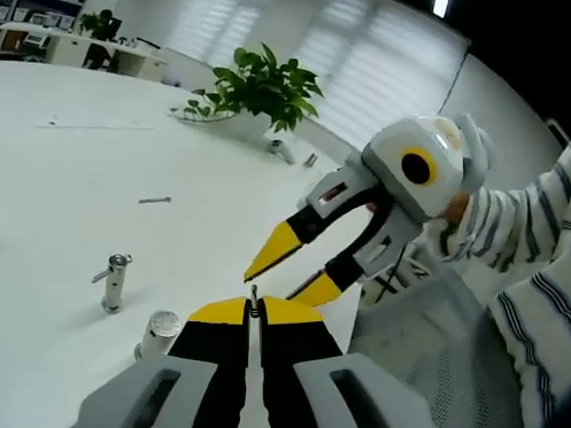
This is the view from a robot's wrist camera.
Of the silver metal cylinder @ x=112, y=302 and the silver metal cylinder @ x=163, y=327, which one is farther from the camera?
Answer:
the silver metal cylinder @ x=112, y=302
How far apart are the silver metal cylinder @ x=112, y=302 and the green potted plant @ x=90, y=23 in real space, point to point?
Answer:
approx. 3332 millimetres
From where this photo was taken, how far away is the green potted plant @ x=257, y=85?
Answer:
approx. 758 millimetres
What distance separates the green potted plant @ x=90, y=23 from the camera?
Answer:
approx. 1926 millimetres
